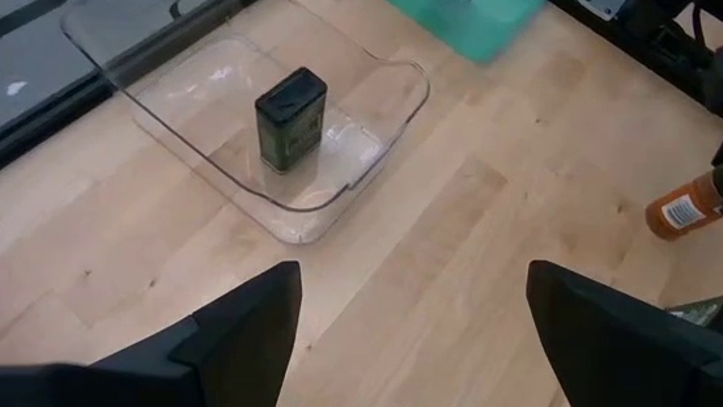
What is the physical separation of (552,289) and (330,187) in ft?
1.078

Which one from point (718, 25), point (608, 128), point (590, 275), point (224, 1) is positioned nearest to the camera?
point (590, 275)

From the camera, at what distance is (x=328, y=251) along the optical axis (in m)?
0.383

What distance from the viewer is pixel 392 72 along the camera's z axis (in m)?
0.481

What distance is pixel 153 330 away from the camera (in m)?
0.335

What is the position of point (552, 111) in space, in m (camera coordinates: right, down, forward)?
(0.225, -0.108, 0.493)

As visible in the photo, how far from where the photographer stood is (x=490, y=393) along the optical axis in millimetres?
352

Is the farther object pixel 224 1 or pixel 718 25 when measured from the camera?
pixel 718 25

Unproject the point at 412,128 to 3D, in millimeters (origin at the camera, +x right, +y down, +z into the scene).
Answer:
(55, -79, 453)

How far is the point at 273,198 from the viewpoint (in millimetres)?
397

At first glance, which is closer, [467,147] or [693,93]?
[467,147]

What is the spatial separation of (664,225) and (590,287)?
1.423 feet

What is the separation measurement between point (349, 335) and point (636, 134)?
0.417 metres

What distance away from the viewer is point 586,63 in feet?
1.758

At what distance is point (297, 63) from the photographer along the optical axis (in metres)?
0.466

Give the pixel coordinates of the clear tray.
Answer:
(382, 96)

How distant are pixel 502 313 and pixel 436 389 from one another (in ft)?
0.306

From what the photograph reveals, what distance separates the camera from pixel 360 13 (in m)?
0.511
